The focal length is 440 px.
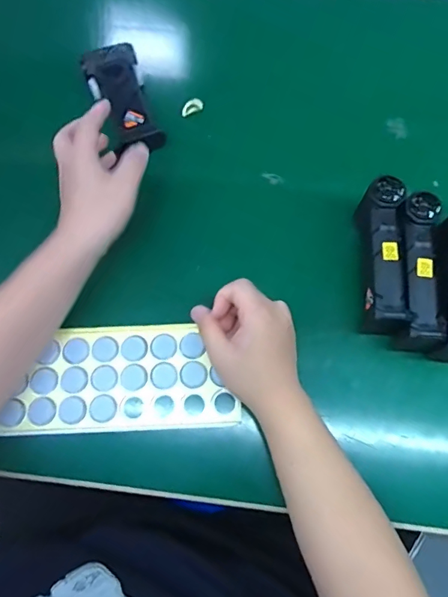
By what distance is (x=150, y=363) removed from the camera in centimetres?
46.5

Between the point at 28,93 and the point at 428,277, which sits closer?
the point at 428,277

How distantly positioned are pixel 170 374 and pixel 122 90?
1.173ft

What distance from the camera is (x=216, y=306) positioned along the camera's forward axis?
0.435 meters

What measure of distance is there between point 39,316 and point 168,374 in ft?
0.461

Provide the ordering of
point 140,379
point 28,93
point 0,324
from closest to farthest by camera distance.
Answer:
point 0,324, point 140,379, point 28,93

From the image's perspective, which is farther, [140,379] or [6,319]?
[140,379]

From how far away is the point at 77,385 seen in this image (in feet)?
1.514

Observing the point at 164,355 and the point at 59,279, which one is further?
the point at 164,355

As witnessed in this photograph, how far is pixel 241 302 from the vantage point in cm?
41.6

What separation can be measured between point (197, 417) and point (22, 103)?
493 mm

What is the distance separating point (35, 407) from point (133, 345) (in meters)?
0.118

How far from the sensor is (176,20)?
966mm

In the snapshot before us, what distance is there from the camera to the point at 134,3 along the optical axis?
957mm

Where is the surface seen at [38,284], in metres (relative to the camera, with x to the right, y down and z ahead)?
(-0.172, -0.013, 0.404)

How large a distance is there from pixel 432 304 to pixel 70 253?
13.76 inches

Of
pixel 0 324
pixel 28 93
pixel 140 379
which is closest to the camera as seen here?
pixel 0 324

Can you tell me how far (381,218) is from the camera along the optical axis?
44.4 cm

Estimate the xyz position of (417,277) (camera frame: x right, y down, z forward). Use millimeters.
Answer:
(190, -20, 429)

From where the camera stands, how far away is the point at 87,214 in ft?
1.386

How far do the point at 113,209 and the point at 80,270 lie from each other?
69 millimetres

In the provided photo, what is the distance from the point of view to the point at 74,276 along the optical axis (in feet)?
1.418

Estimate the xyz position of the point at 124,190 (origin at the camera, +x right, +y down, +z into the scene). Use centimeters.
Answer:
(-9.9, -10.8, 43.3)
